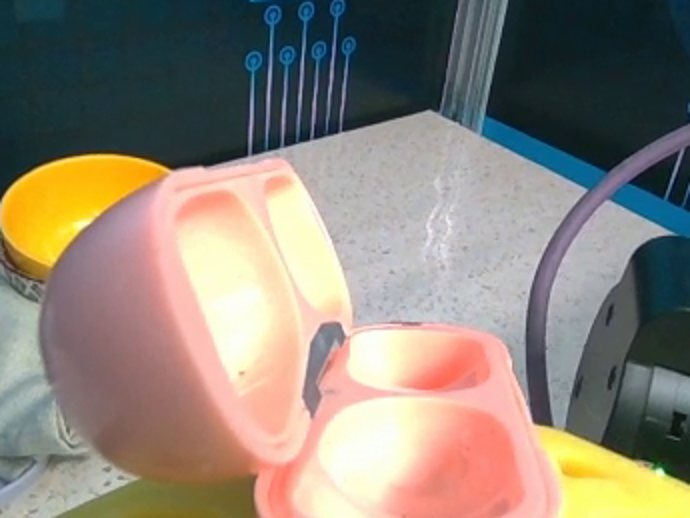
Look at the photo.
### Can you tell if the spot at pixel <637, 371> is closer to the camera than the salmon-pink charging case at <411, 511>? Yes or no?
no

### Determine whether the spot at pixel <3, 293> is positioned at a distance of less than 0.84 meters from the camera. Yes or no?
yes

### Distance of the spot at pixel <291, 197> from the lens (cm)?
9.1 centimeters

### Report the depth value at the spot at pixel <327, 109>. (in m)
0.758 meters

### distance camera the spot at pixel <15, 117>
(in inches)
22.0 inches

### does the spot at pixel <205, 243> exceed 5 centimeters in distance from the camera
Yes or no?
yes

